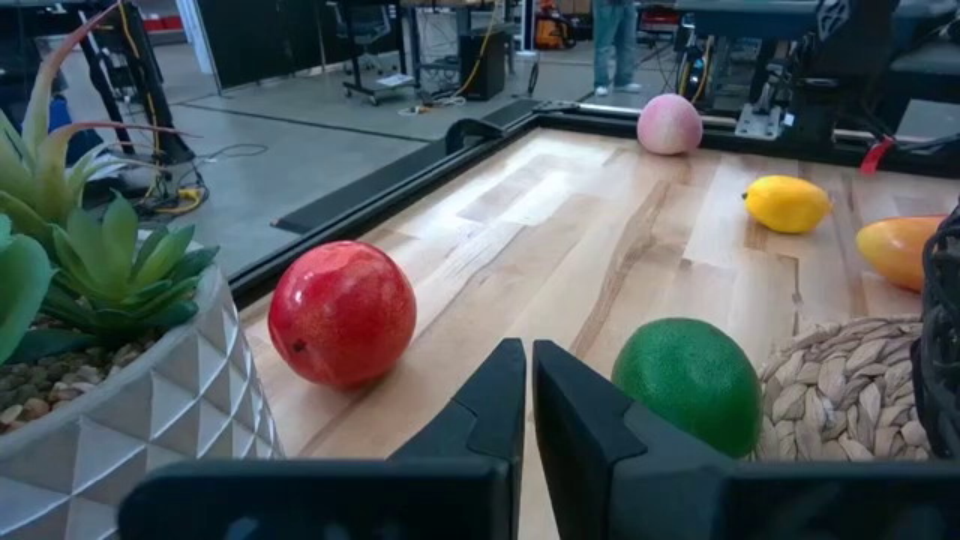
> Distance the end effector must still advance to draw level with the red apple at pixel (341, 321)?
about 13.1 cm
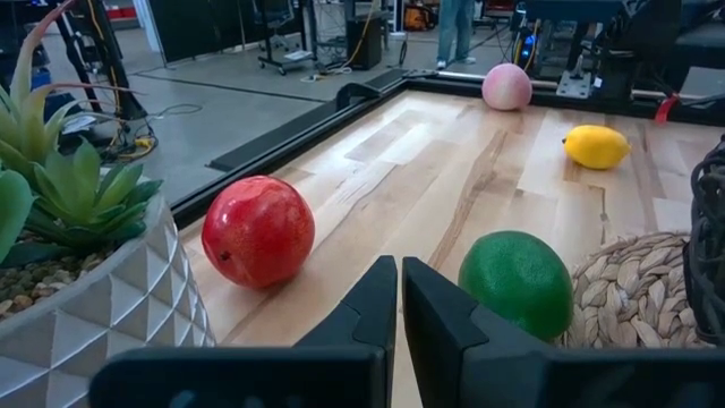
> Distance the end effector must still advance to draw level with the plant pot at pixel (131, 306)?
about 3.4 cm
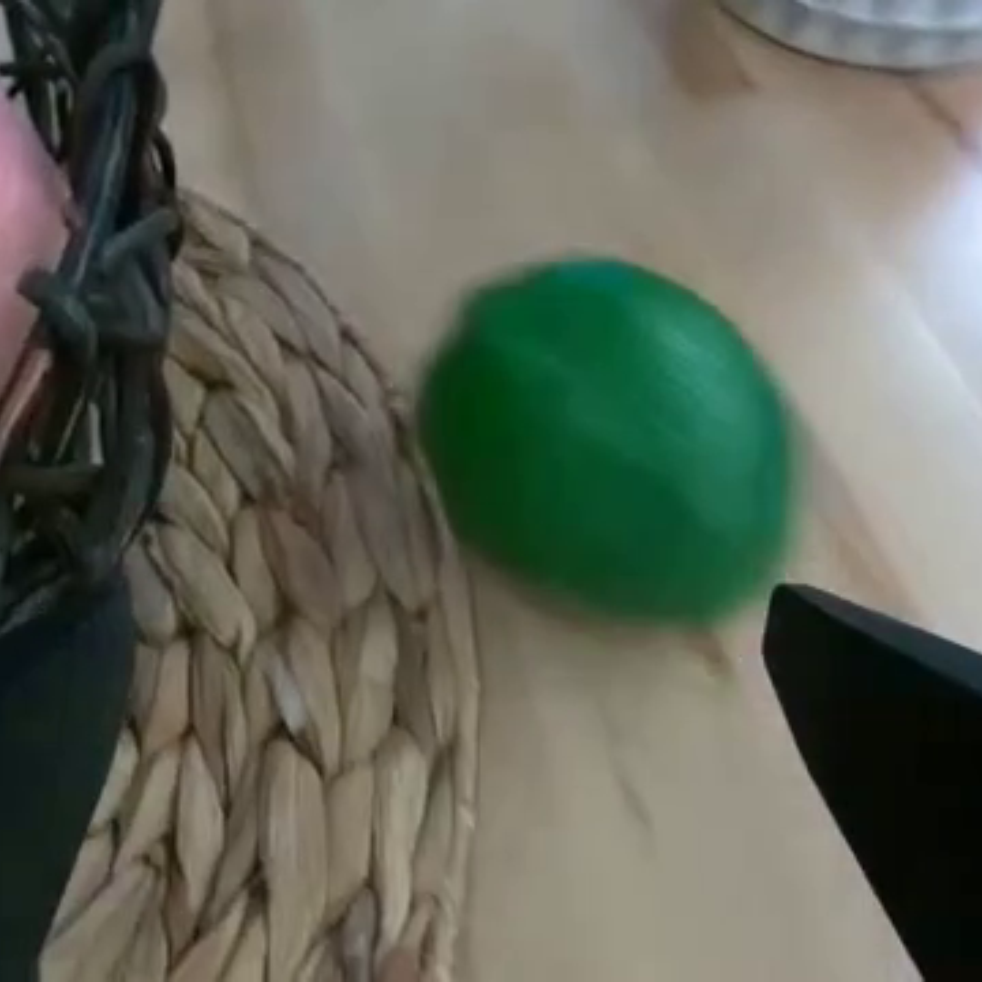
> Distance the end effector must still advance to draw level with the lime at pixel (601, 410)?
about 6.9 cm
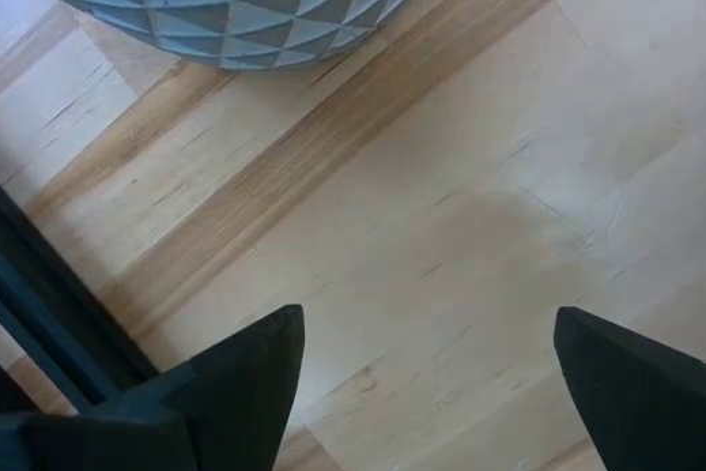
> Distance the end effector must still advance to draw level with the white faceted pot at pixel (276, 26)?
about 2.6 cm
